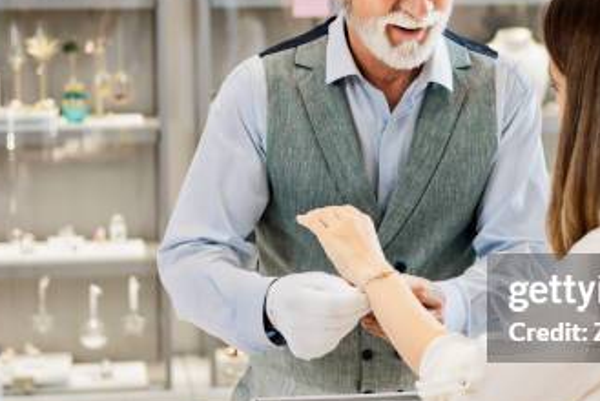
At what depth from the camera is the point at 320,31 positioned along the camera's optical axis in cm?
274

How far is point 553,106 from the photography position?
599cm

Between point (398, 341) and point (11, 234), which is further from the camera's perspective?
point (11, 234)

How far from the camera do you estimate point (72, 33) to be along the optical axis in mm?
5888

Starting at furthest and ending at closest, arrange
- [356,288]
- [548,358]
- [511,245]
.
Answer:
1. [511,245]
2. [356,288]
3. [548,358]

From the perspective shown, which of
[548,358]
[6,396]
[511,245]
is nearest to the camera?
[548,358]

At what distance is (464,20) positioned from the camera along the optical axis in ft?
19.3

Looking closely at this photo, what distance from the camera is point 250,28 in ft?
19.3

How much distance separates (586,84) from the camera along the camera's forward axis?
1633mm

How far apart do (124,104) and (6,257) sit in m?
0.73

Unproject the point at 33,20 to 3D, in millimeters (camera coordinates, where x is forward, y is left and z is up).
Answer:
(5832, 999, 676)

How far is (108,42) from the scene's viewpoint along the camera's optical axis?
592 cm

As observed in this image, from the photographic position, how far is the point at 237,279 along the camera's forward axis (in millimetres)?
2427

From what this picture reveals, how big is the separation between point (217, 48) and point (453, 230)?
340 cm

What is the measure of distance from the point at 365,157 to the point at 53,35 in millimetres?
3435

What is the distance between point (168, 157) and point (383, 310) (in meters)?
4.07

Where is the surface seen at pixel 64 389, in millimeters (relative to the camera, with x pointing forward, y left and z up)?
(5840, 882, -709)

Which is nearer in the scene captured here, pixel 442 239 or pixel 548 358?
pixel 548 358

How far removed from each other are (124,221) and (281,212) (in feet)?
11.2

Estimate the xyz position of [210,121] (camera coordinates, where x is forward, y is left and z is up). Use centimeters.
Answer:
(265, 15, 14)

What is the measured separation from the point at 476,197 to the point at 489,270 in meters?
0.18

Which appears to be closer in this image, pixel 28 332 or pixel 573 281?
pixel 573 281

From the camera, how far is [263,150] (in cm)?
263
